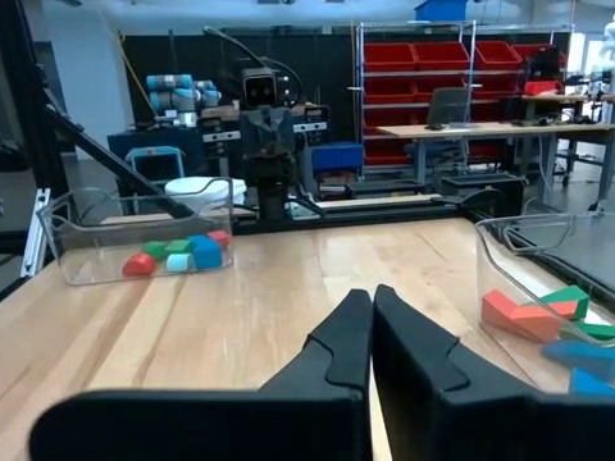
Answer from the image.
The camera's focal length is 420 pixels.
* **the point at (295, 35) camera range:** 379.7 centimeters
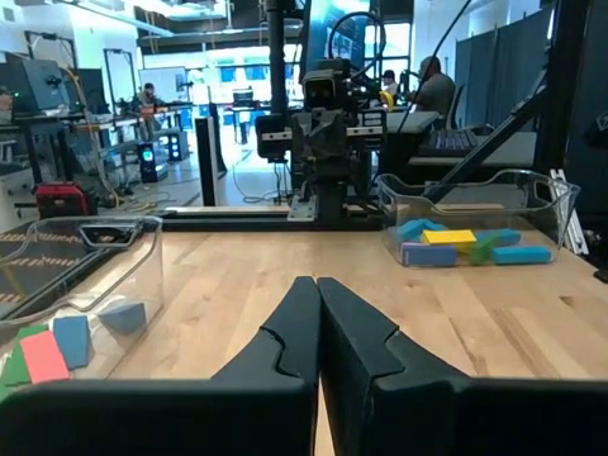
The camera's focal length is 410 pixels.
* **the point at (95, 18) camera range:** 484.4 centimeters
